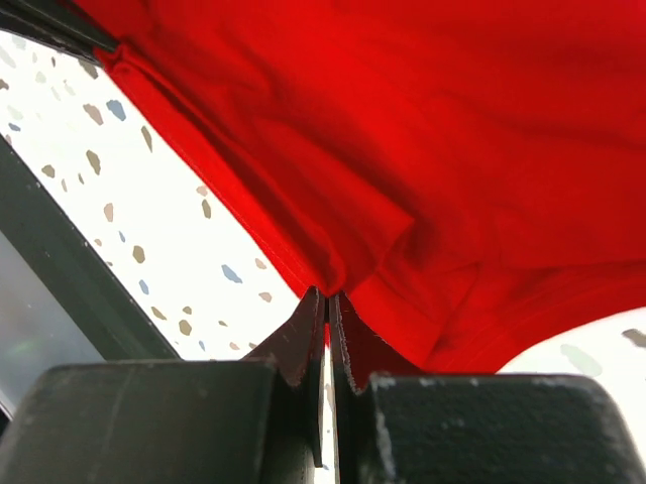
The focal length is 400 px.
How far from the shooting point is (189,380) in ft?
0.11

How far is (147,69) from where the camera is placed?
18.2cm

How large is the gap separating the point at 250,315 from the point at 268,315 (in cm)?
1.7

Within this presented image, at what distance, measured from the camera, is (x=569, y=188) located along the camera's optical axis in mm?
150

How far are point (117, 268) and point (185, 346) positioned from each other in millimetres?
90

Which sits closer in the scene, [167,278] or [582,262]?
[582,262]

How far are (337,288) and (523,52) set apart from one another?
11.2 centimetres

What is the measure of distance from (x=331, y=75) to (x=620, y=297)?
0.513 ft

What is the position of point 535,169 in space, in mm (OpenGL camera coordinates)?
(80, 31, -154)

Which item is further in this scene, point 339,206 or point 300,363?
point 339,206

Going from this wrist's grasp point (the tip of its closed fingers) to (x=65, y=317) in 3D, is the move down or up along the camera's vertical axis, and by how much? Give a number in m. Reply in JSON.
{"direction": "down", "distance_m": 0.055}

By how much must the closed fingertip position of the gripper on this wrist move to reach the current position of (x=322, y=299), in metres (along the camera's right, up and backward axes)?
(-0.001, 0.001, 0.020)

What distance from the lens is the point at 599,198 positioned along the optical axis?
0.480 ft

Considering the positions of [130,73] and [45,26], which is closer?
[45,26]

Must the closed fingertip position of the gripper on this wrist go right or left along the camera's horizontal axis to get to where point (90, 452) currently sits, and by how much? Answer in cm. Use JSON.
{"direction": "left", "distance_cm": 1.7}

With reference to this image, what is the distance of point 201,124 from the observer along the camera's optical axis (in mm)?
180

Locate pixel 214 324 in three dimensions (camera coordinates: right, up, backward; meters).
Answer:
(-0.091, -0.059, -0.308)

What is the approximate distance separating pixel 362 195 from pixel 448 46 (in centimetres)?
6.7

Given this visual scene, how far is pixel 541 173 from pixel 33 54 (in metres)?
0.34

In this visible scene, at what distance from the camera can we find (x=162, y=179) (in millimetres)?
271

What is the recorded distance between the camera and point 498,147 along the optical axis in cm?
15.8

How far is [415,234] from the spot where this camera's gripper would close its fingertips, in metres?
0.06

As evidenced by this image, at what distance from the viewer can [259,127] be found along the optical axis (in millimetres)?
184

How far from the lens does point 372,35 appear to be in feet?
0.54

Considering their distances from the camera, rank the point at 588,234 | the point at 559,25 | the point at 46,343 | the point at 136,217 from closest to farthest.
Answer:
the point at 559,25
the point at 588,234
the point at 136,217
the point at 46,343

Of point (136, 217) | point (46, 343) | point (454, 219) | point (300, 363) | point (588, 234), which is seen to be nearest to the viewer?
point (300, 363)

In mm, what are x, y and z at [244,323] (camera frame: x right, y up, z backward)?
(-63, -55, -291)
